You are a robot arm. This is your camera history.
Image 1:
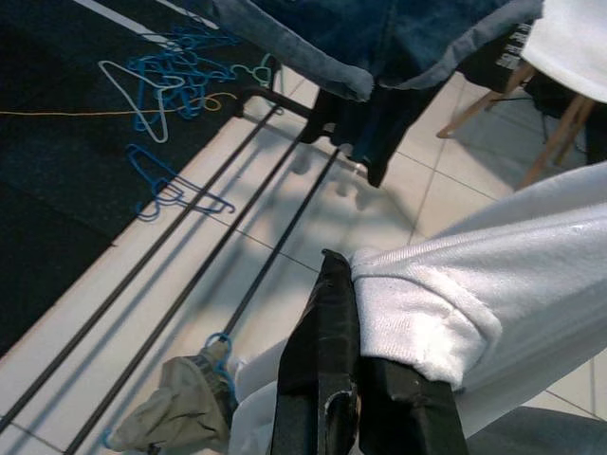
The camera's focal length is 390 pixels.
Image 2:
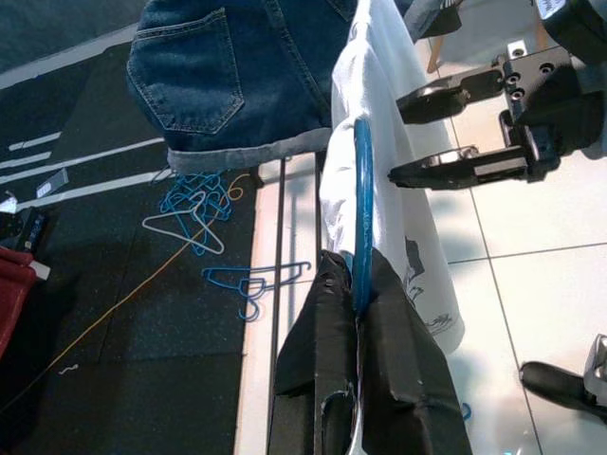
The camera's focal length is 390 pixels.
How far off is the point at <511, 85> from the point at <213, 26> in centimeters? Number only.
32.4

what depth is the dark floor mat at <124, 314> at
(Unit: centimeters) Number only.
115.9

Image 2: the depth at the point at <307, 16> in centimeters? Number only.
48.3

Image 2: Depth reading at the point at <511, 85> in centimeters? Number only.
23.9

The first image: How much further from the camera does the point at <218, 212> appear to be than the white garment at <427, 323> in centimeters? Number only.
91.9

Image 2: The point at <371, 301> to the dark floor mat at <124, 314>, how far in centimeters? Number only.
125.1

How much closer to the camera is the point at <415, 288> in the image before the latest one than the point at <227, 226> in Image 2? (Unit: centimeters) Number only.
115.9

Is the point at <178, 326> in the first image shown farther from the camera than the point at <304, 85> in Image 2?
yes

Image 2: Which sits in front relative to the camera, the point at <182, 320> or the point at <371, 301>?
point at <371, 301>

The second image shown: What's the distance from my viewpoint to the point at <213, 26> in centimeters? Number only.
42.2

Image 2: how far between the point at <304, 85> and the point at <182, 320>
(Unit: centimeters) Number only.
82.5

